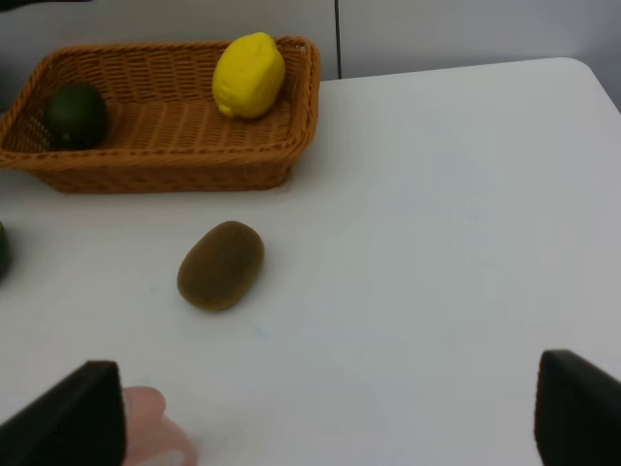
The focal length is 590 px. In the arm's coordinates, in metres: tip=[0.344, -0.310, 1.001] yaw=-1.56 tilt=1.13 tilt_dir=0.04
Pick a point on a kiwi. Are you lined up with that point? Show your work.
Kiwi: pixel (220, 265)
Going straight down, the gripper lands: below the image
Error right in the image ~ -0.076 m
Error up in the image ~ 0.230 m
Image right, in the arm's axes = (cos(yaw), sin(yaw)) = (cos(-1.56), sin(-1.56)) = (0.011, -1.000)
Image up, in the arm's axes = (-sin(yaw), cos(yaw)) = (1.000, 0.011)
Move = error right * image right + error up * image up = -0.076 * (0.011, -1.000) + 0.230 * (1.000, 0.011) = (0.229, 0.079) m
Goal = tip + move = (0.344, -0.310) + (0.229, 0.079) = (0.573, -0.231) m
Length of the move = sqrt(0.229**2 + 0.079**2) = 0.242 m
Lined up (within 0.02 m)? 0.242 >= 0.02, so no
